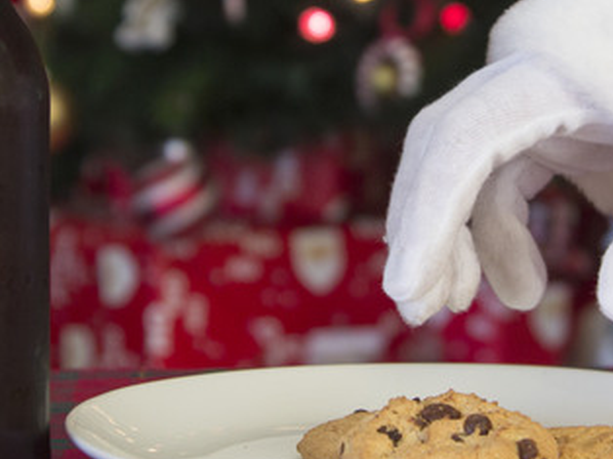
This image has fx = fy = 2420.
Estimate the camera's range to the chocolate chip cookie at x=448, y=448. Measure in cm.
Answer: about 62.9 cm
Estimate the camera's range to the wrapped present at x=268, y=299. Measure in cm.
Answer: about 142.6 cm
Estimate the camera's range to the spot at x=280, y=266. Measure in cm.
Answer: about 142.7 cm
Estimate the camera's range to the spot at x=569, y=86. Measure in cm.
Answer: about 65.1 cm
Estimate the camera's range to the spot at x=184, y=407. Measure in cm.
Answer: about 69.1 cm
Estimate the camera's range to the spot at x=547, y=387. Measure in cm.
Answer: about 71.3 cm
